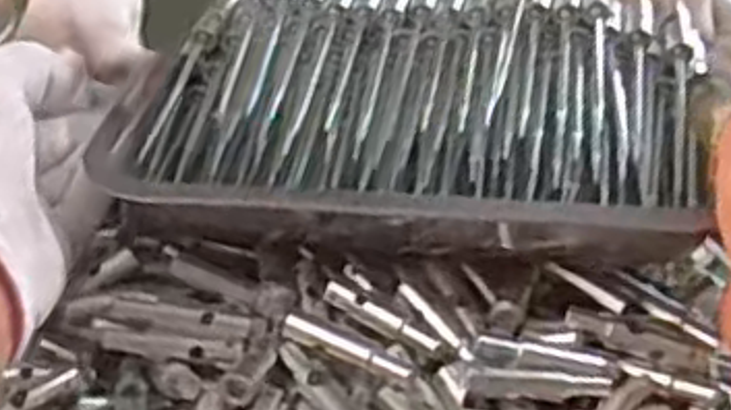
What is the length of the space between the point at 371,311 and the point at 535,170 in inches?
3.79

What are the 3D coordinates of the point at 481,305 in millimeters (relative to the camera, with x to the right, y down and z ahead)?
(44, 38, 459)

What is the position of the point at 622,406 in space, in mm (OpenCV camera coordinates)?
(88, 69, 420)

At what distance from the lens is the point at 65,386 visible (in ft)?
1.445

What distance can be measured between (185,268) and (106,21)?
12.5 centimetres

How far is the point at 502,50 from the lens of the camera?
0.513 metres

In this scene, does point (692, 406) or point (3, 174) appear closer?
point (3, 174)

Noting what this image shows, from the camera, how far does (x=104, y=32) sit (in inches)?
20.22

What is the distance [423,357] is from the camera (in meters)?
0.440

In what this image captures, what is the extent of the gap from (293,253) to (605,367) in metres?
0.126

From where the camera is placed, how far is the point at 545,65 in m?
0.509

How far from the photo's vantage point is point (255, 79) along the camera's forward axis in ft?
1.679

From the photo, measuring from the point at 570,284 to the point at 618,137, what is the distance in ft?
0.220

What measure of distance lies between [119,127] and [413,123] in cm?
12.2

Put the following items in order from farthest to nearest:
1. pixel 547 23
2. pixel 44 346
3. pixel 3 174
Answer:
pixel 547 23, pixel 44 346, pixel 3 174

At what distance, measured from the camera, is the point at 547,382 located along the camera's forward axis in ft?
1.382

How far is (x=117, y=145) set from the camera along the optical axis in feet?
1.608

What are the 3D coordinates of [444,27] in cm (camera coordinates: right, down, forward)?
(3.4, -7.7, 52.2)

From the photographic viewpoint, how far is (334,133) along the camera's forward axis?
0.497 m

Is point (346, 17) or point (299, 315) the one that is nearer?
point (299, 315)

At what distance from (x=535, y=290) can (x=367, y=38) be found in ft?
0.435

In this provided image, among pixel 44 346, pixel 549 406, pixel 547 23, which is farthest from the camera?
pixel 547 23
